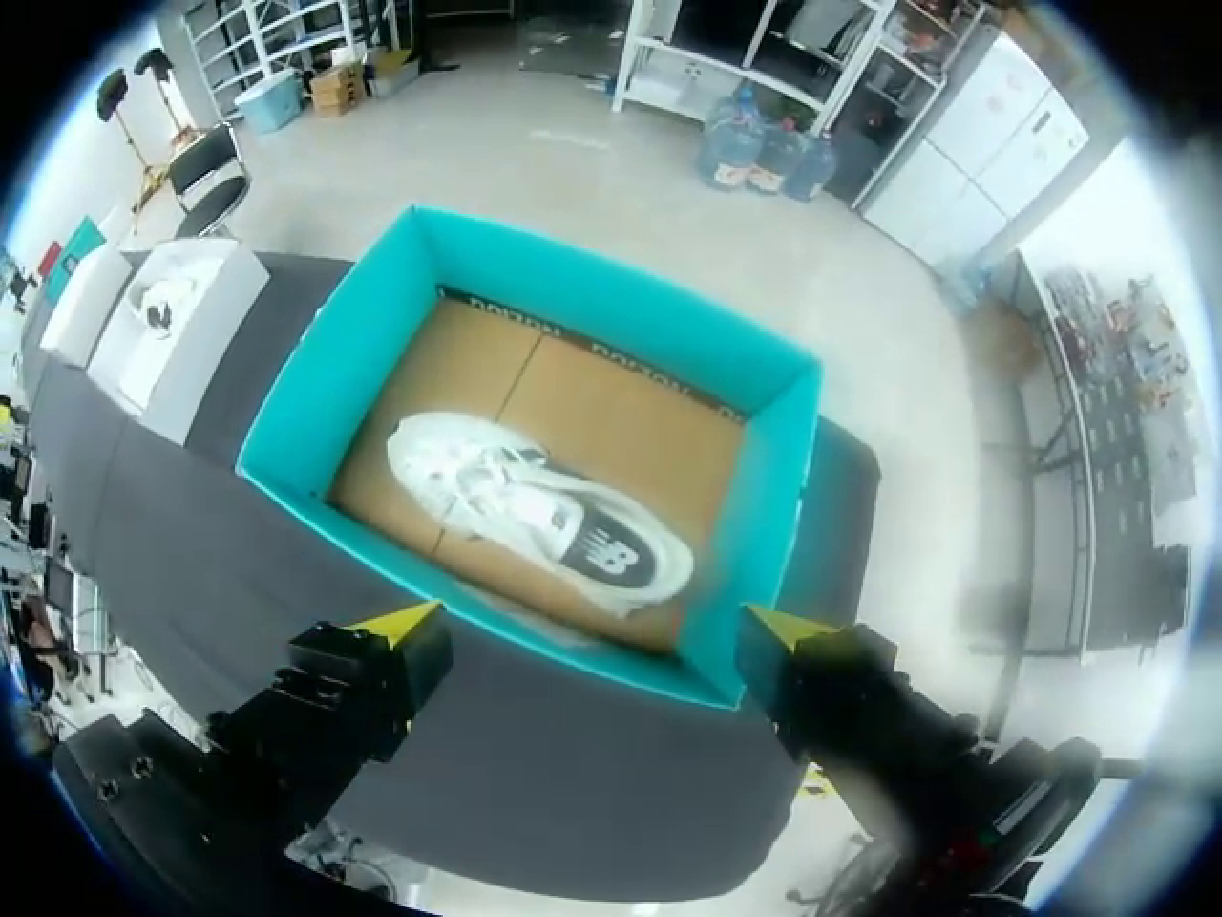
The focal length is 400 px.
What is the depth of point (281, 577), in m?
0.335
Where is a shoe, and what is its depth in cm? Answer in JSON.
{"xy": [478, 476], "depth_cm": 30.9}
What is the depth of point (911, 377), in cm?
148.9
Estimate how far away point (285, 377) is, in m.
0.243
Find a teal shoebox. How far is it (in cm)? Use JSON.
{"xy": [680, 335], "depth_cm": 35.1}
